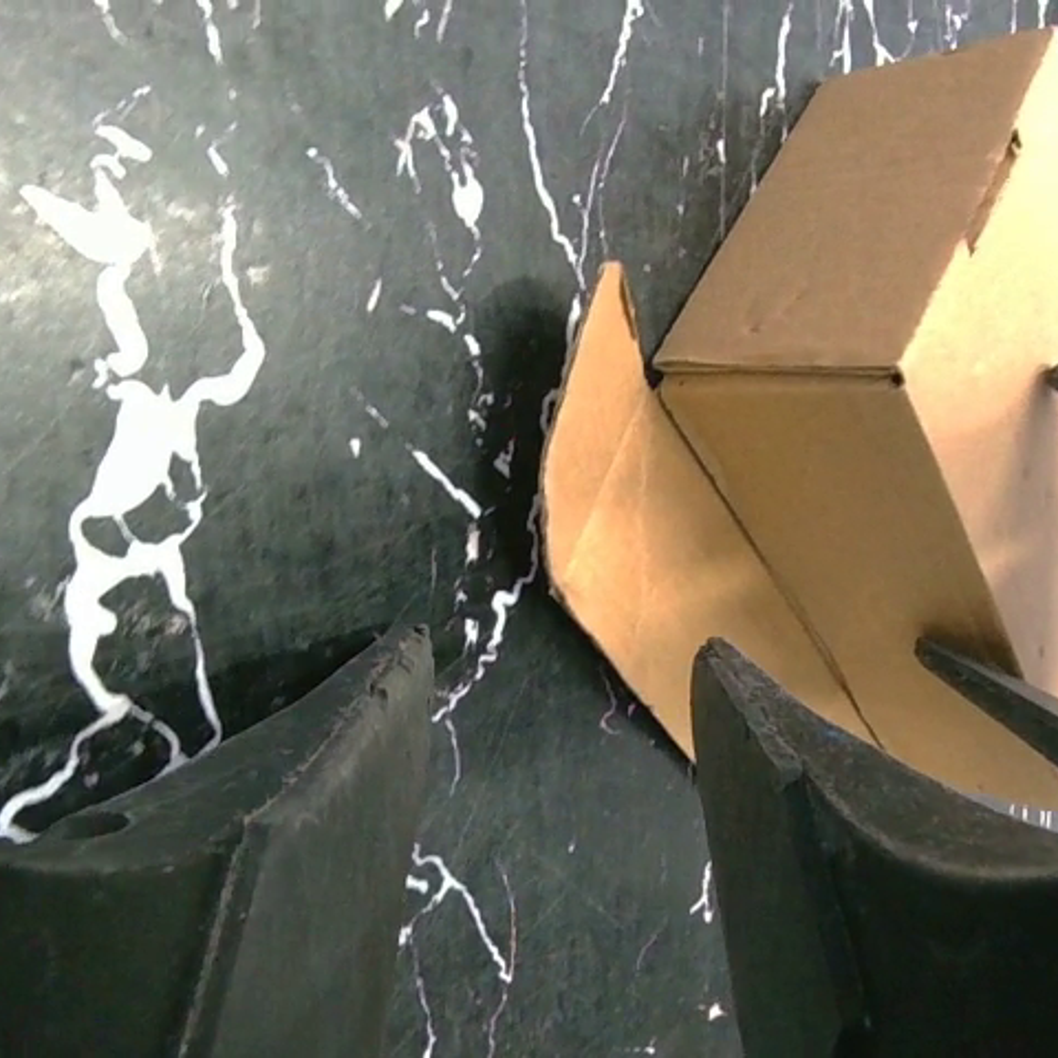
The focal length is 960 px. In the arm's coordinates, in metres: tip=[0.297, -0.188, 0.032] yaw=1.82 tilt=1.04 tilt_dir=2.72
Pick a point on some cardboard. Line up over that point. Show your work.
Cardboard: at (851, 497)
Spot straight below the gripper: (478, 632)
Error right in the image ≈ 0.067 m
Error up in the image ≈ 0.020 m
Image right, in the arm's axes = (cos(yaw), sin(yaw)) = (cos(1.82), sin(1.82)) = (-0.247, 0.969)
Image up, in the arm's axes = (-sin(yaw), cos(yaw)) = (-0.969, -0.247)
Move = error right × image right + error up × image up = 0.067 × (-0.247, 0.969) + 0.020 × (-0.969, -0.247) = (-0.036, 0.060) m
New position = tip + move = (0.297, -0.188) + (-0.036, 0.060) = (0.261, -0.128) m
Distance to move = √((-0.036)² + 0.060²) = 0.070 m
Already lined up (within 0.02 m)? 0.070 ≥ 0.02, so no
